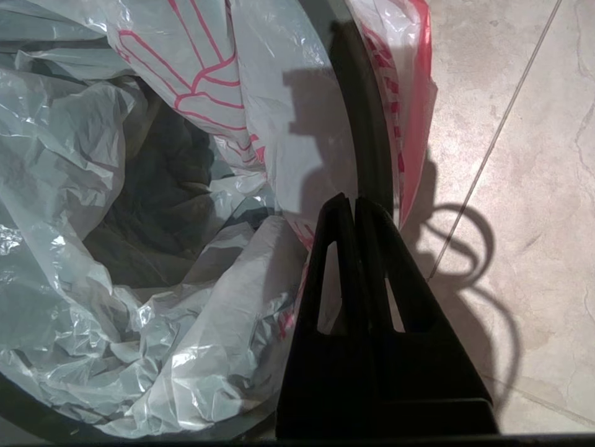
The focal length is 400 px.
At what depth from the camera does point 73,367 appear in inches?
7.40

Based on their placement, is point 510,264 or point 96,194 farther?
point 510,264

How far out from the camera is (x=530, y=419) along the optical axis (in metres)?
0.394

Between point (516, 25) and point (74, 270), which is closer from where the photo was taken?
point (74, 270)

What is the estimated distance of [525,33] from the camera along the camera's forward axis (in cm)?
32.8

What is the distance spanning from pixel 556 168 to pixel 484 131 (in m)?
0.071

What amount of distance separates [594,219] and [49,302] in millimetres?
414

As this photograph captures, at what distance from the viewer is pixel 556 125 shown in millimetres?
335

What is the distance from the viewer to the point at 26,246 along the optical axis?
0.191 meters

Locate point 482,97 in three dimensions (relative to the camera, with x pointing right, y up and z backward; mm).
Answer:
(166, 113, -347)

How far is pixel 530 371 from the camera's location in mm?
384

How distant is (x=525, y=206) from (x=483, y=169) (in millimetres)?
51

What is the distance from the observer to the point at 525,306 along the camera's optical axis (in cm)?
37.3

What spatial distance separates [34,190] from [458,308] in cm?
36.1

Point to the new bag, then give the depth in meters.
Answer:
(49, 156), 0.197 meters

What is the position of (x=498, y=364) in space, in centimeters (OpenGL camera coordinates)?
(20.4, -14.4, -39.1)

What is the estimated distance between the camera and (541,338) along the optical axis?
1.229ft

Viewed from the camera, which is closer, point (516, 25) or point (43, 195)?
point (43, 195)
